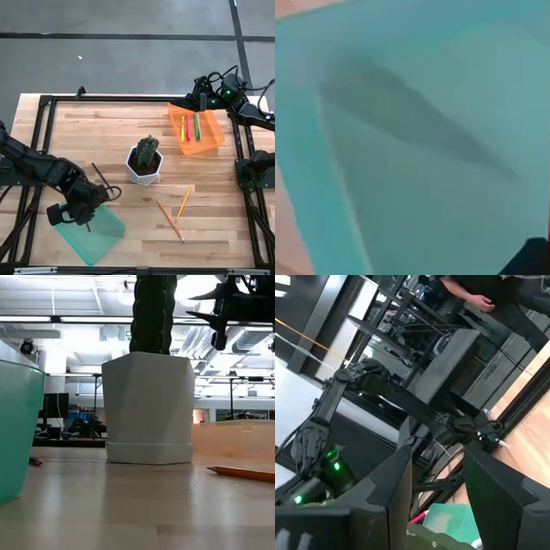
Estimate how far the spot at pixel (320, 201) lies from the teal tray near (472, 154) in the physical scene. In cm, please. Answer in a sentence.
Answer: The teal tray near (472, 154) and the spot at pixel (320, 201) are 8.3cm apart.
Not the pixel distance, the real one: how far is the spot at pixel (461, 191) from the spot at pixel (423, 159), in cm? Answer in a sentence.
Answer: Taking depth into account, the spot at pixel (461, 191) and the spot at pixel (423, 159) are 2.6cm apart.
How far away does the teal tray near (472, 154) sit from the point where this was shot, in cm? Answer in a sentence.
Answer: The distance from the camera to the teal tray near (472, 154) is 28.8cm.
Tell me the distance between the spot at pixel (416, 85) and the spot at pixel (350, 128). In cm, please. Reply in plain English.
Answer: Straight-line distance, the spot at pixel (416, 85) to the spot at pixel (350, 128): 4.2cm.
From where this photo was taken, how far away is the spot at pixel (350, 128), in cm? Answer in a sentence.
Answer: Along the camera's viewing axis, the spot at pixel (350, 128) is 29.7cm out.
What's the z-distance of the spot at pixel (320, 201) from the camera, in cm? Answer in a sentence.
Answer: Looking through the camera, the spot at pixel (320, 201) is about 29.2cm away.
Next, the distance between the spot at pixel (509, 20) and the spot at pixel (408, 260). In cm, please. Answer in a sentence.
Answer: The straight-line distance between the spot at pixel (509, 20) and the spot at pixel (408, 260) is 14.2cm.
